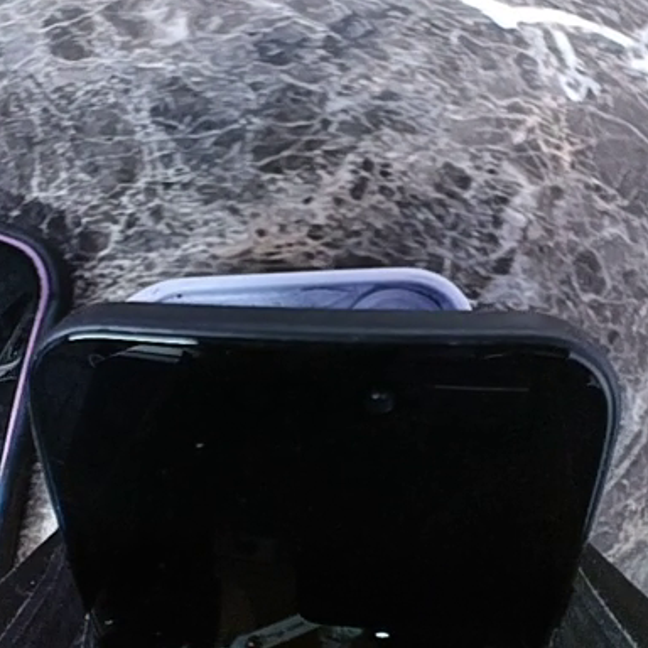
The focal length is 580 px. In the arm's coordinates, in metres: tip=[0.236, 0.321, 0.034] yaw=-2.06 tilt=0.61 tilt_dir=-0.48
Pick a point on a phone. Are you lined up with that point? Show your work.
Phone: at (272, 478)
Going straight down, the gripper lands at: (314, 541)
Gap right in the image: about -0.005 m
Gap up in the image: about 0.018 m
Image right, in the arm's axes = (cos(yaw), sin(yaw)) = (cos(-2.06), sin(-2.06)) = (-0.470, -0.883)
Image up, in the arm's axes = (-sin(yaw), cos(yaw)) = (0.883, -0.470)
Move = gap right * image right + gap up * image up = -0.005 * (-0.470, -0.883) + 0.018 * (0.883, -0.470) = (0.018, -0.004) m
Target = tip + move = (0.236, 0.321) + (0.018, -0.004) = (0.254, 0.317) m
Distance to move = sqrt(0.018^2 + (-0.004)^2) = 0.018 m
Lined up (within 0.02 m)? 0.018 < 0.02, so yes
